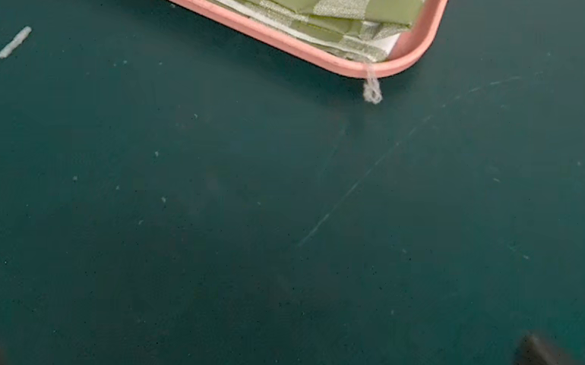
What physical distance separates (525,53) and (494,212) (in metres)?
0.078

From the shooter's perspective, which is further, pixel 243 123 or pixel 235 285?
pixel 243 123

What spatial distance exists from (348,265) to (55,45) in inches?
5.75

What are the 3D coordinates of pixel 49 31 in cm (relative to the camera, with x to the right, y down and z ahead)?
(-10.6, -6.2, 20.9)

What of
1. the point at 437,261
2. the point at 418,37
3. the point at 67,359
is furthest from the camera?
the point at 418,37

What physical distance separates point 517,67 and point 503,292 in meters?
0.095

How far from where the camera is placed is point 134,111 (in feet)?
0.641

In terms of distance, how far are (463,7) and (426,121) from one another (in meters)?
0.067

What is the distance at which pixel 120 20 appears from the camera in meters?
0.215

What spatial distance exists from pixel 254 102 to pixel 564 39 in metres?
0.144

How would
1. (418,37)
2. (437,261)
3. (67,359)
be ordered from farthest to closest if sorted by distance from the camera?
(418,37), (437,261), (67,359)

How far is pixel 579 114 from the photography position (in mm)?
213

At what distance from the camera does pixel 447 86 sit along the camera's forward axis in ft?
0.702

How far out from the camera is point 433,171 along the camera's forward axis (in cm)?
19.6

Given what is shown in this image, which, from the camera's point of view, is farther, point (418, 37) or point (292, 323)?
point (418, 37)

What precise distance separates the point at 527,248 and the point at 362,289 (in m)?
0.060

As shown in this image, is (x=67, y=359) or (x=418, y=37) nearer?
(x=67, y=359)

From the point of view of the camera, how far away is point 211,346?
0.535 feet

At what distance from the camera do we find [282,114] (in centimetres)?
20.0

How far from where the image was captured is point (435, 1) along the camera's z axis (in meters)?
0.231

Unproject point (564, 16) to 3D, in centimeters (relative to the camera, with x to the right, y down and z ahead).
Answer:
(12.7, -7.4, 23.8)

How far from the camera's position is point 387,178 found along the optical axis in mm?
193

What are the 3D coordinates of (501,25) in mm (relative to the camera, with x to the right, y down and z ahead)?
(95, -69, 232)
